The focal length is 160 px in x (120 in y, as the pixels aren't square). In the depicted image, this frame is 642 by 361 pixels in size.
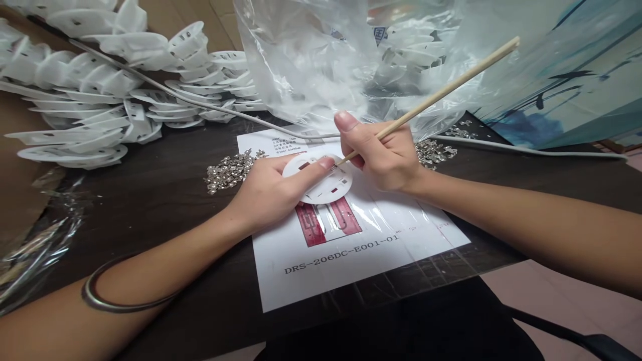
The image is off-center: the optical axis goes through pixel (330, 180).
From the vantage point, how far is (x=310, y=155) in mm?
155

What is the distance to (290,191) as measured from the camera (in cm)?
12.6

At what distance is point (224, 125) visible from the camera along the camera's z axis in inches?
11.17

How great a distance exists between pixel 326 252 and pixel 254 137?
0.805ft

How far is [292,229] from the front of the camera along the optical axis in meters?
0.17

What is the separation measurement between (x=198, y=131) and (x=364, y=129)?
31.2 cm

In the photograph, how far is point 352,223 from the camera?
173 mm

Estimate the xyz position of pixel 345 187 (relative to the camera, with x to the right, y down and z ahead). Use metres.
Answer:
(0.015, 0.010, 0.160)

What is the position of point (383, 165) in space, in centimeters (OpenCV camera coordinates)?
(3.9, -1.4, 11.5)

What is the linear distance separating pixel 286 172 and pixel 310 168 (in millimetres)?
25

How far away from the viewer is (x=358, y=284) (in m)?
0.14

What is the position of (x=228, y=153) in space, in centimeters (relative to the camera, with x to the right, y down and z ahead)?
(-16.0, -5.6, 24.9)

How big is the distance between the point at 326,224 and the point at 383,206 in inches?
2.77

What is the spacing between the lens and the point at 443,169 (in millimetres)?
214

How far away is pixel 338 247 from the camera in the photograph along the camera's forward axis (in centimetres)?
16.0

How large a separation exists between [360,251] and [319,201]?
3.11 inches

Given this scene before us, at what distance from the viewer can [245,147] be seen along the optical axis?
24.6 cm
